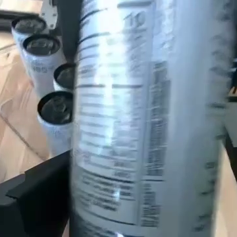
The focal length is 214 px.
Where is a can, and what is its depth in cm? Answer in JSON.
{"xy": [141, 118], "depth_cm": 6.0}
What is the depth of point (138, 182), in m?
0.061
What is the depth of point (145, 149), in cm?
6.0
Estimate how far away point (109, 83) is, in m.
0.062
